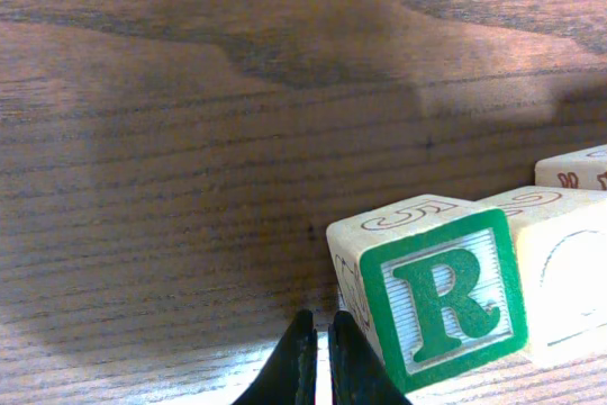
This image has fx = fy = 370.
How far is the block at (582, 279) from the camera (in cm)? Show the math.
Real span ~ 3.7 cm
Edges: (556, 188), (602, 346)
Apparent span = sqrt((602 - 556)**2 + (346 - 188)**2) = 165 px
Depth = focal length * real span / apparent span = 370 * 3.7 / 165 = 8.3 cm
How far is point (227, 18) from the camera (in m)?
0.082
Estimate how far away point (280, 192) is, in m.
0.091
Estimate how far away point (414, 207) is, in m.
0.089
